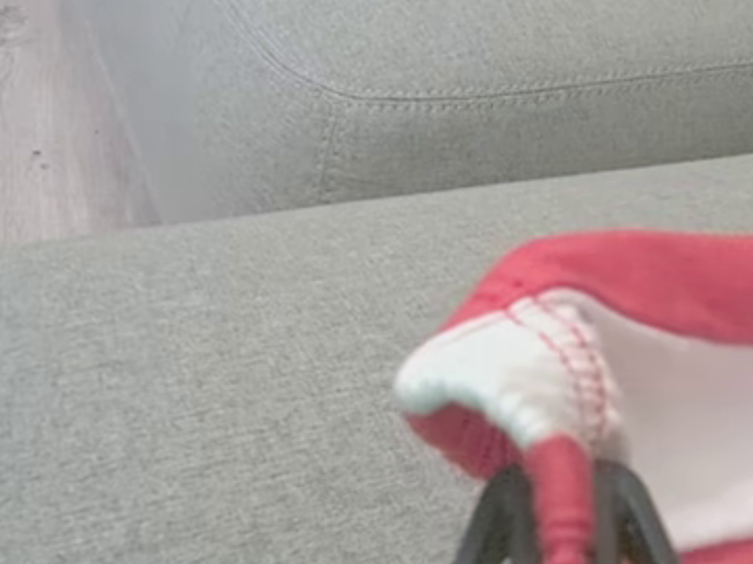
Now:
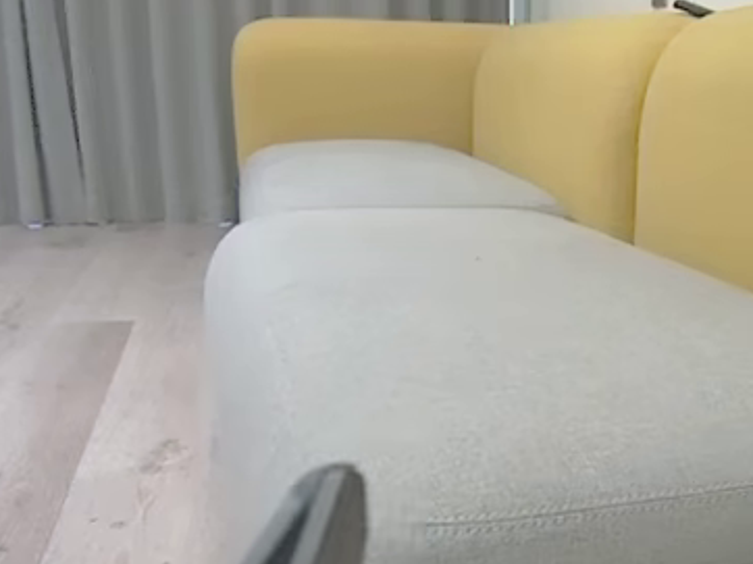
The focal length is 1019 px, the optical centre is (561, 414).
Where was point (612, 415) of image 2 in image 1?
out of view
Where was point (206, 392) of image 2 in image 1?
out of view
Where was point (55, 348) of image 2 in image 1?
out of view
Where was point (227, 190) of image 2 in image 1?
out of view
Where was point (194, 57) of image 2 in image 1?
out of view
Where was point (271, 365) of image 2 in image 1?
out of view
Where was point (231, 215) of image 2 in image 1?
out of view
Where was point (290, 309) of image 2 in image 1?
out of view
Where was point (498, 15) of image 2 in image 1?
out of view
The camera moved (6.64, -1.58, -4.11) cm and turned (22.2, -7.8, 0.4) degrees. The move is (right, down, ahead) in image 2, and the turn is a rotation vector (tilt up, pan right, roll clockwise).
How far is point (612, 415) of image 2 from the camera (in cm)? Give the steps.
Match in image 1: out of view, so can't triangulate
Depth: about 68.6 cm
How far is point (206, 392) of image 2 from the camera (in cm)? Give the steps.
Match in image 1: out of view, so can't triangulate
Depth: about 182.7 cm
